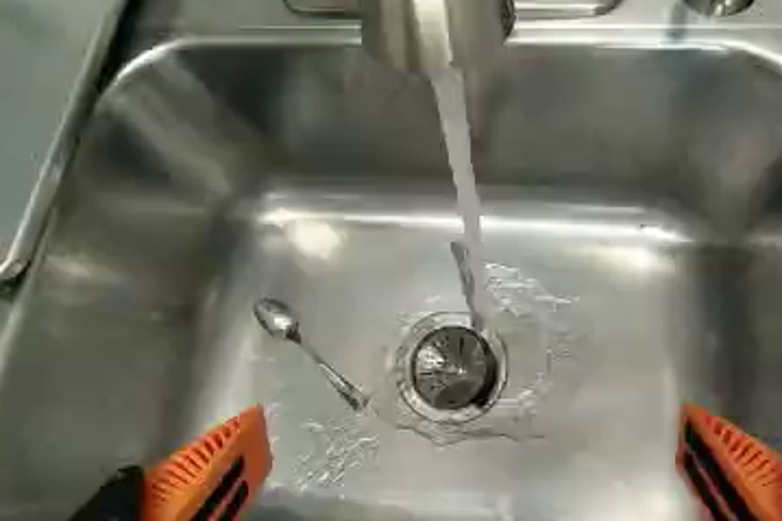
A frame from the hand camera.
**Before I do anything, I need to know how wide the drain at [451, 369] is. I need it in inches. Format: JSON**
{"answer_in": 4.2}

